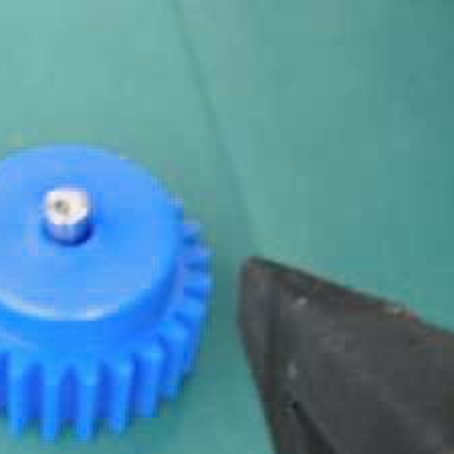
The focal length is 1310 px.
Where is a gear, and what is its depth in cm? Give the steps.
Location: (65, 273)
Edge pixels: (65, 146), (65, 426)
Span in pixels = 426 − 146 = 280 px
True span ≈ 7.7 cm
Depth = focal length × true span ÷ span in pixels = 1310 × 7.7 ÷ 280 = 36.0 cm
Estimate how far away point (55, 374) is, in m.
0.336
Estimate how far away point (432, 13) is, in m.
0.469
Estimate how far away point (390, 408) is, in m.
0.112
